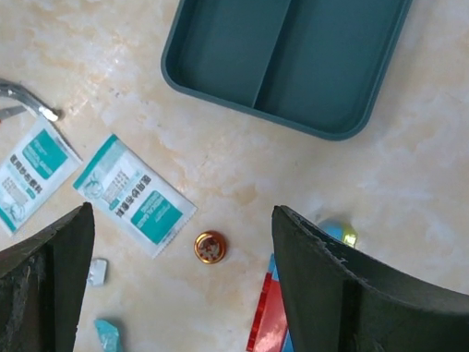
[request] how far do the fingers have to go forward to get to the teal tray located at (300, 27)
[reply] Approx. 19 cm
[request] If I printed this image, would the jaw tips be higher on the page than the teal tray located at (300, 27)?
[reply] No
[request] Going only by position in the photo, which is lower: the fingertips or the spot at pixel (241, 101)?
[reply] The fingertips
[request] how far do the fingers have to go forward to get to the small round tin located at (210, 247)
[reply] Approx. 7 cm
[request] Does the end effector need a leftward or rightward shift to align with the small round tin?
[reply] Right
